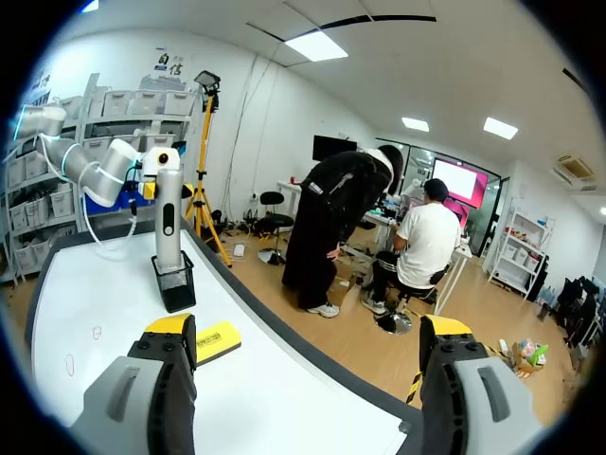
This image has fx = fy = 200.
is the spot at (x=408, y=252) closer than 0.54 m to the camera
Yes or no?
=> no
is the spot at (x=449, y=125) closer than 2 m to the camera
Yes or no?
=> no
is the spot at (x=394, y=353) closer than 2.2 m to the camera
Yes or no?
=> yes
